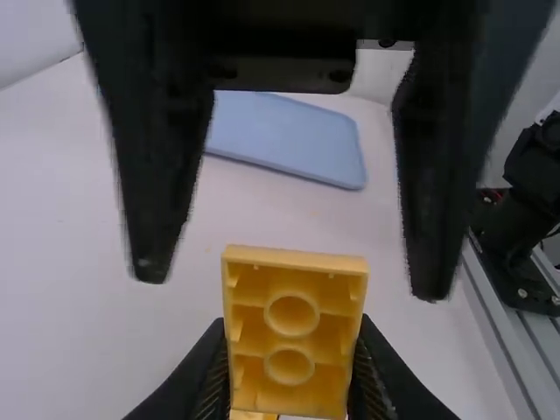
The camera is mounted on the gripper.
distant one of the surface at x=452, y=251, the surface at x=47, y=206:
the surface at x=47, y=206
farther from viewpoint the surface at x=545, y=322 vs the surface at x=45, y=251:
the surface at x=545, y=322
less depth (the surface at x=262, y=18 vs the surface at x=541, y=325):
the surface at x=262, y=18
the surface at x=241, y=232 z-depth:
39.6 cm
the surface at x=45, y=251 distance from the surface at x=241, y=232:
18.9 cm
